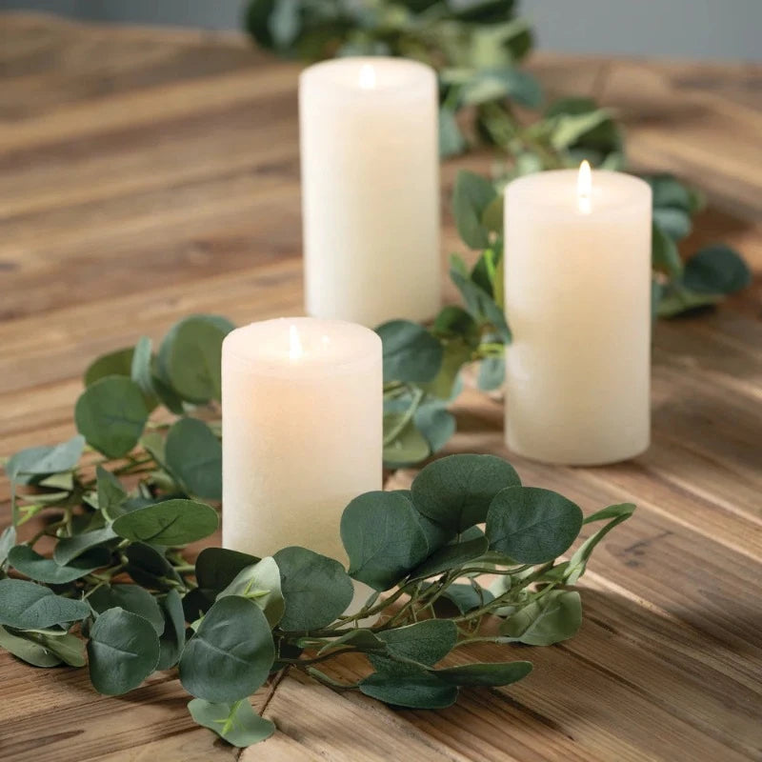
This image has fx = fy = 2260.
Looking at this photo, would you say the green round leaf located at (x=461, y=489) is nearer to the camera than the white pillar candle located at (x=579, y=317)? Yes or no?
Yes
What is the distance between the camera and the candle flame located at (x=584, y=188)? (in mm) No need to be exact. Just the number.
1195
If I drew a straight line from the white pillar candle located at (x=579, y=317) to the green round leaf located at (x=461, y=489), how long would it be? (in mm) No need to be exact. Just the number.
206
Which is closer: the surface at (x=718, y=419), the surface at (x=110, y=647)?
surface at (x=110, y=647)
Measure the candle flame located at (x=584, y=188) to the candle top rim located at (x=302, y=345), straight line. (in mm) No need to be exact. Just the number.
222
